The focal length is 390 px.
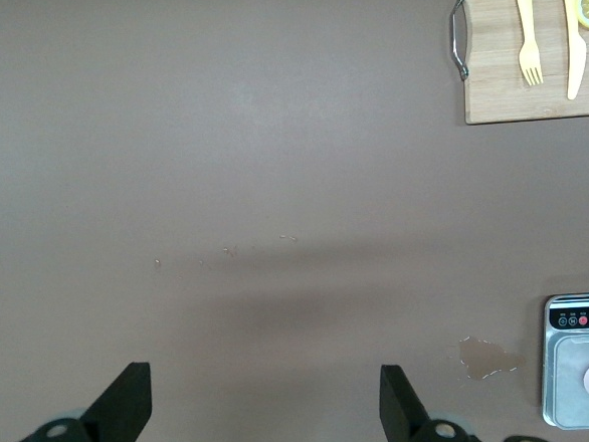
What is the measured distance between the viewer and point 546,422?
23.76 inches

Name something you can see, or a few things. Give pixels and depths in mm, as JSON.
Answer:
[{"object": "wet spill", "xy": [484, 358], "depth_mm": 590}, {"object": "wooden cutting board", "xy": [499, 81], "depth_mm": 531}]

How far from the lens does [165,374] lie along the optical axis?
0.594m

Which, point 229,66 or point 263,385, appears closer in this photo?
point 229,66

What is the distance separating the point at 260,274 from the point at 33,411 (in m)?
0.426

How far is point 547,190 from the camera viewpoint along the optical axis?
1.824 feet

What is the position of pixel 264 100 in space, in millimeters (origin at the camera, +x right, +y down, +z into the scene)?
(-41, -166, 539)

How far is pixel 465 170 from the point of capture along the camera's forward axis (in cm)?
55.2

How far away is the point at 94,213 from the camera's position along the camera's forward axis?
56.1 cm

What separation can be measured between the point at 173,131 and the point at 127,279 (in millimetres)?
230

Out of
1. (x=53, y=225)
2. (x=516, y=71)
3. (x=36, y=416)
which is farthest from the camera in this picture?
(x=36, y=416)

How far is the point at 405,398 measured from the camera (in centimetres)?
12.1

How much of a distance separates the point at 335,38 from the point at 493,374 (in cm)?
54.7

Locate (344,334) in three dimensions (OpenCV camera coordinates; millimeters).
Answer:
(75, 171, 585)

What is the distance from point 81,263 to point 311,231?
0.343m

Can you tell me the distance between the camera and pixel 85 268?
572 mm

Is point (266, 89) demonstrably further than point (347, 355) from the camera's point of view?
No

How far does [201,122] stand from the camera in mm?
543
